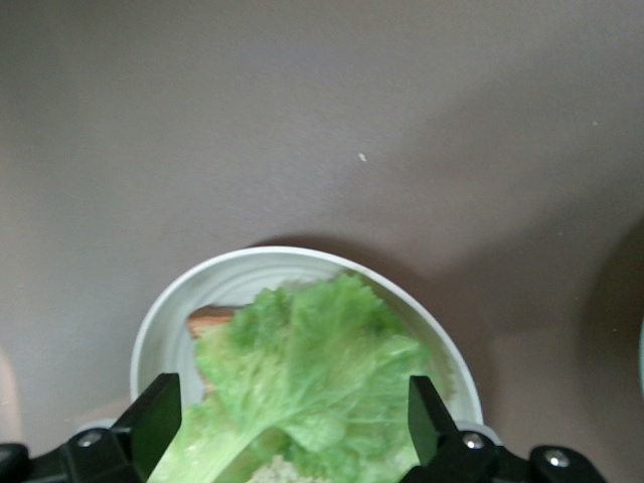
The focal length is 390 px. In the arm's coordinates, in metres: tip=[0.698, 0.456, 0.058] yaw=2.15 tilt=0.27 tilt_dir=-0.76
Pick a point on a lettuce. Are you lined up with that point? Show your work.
Lettuce: pixel (303, 383)
Going straight down, the gripper lands at: (312, 362)
Offset right in the image ≈ -0.004 m
Offset up in the image ≈ -0.009 m
Image right, in the arm's axes = (cos(yaw), sin(yaw)) = (cos(2.15), sin(2.15)) = (-0.547, 0.837)
Image up, in the arm's axes = (-sin(yaw), cos(yaw)) = (-0.837, -0.547)
Move = offset right * image right + offset up * image up = -0.004 * (-0.547, 0.837) + (-0.009) * (-0.837, -0.547) = (0.010, 0.002) m
New position = tip + move = (0.698, 0.456) + (0.010, 0.002) = (0.708, 0.458) m
Distance to move = sqrt(0.010^2 + 0.002^2) = 0.010 m
Lined up (within 0.02 m)? 0.010 < 0.02, so yes
